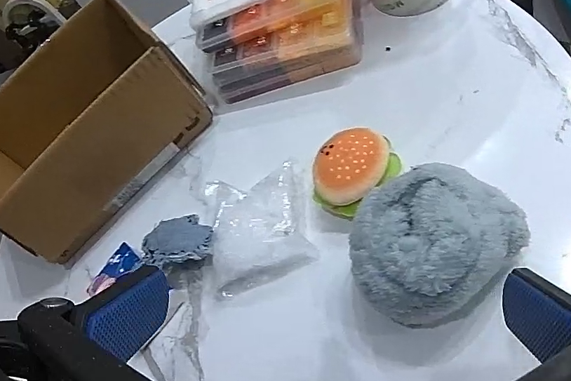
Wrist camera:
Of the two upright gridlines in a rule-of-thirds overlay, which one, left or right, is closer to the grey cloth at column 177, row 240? Left
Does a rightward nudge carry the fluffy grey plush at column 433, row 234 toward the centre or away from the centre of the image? Away from the centre
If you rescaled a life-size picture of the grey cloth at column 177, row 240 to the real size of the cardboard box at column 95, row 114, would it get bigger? Yes
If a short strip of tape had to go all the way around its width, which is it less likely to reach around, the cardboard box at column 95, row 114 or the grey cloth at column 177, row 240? The cardboard box
